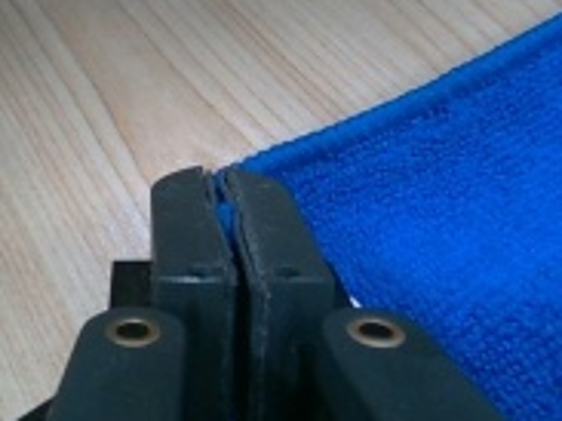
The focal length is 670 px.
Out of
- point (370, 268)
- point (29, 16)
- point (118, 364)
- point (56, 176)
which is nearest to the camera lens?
point (118, 364)

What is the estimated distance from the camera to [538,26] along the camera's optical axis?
6.49 inches

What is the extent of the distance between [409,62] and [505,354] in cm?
7.6

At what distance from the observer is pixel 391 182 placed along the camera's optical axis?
5.08 inches

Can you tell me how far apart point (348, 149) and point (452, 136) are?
20 millimetres

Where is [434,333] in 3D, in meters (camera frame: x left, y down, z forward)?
(-0.022, 0.018, 0.108)

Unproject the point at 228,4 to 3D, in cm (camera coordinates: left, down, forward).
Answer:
(1.3, -5.2, 16.6)

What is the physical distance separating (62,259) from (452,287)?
72 millimetres

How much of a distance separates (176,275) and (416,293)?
0.163ft

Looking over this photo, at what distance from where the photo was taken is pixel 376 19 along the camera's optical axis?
0.165 meters

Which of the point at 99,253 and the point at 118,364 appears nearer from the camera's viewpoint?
the point at 118,364

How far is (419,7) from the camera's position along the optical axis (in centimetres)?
16.8

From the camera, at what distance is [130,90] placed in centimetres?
15.1

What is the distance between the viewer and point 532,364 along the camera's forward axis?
4.16 inches

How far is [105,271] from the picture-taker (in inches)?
5.09

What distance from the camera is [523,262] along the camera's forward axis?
0.380 ft

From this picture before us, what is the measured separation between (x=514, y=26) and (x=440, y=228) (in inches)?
2.73

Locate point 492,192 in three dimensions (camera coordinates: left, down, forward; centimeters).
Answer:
(-3.6, -0.3, 12.7)

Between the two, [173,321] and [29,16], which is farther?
[29,16]

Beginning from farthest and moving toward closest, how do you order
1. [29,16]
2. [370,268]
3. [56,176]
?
[29,16] > [56,176] > [370,268]

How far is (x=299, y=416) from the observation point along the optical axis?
0.080 m

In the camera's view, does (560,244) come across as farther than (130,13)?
No
